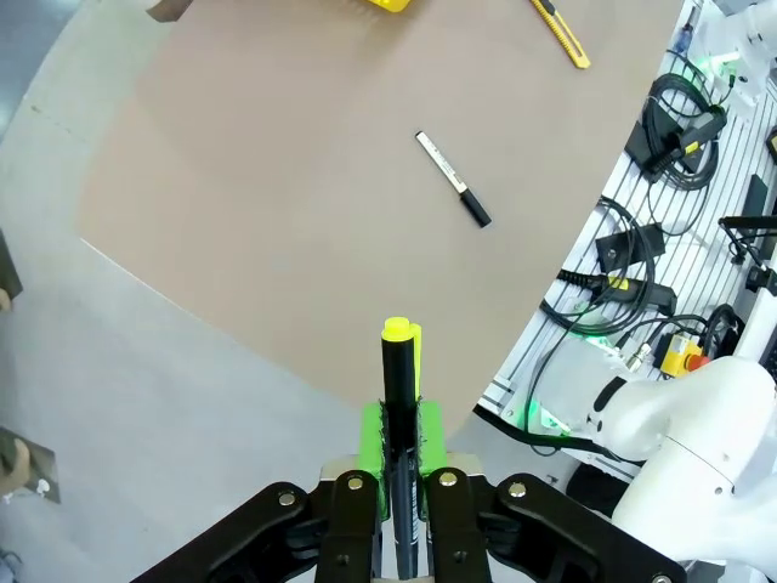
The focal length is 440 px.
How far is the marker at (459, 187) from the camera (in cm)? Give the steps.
Actual size ≈ 13.6 cm
Endpoints: (419, 133), (487, 225)
Size in the image = sqrt((487 - 419)^2 + (225 - 133)^2) = 114 px
Depth = focal length * actual size / size in the image = 440 * 13.6 / 114 = 52.5 cm
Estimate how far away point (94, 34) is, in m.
1.196
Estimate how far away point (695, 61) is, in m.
0.658
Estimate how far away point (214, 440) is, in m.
1.447
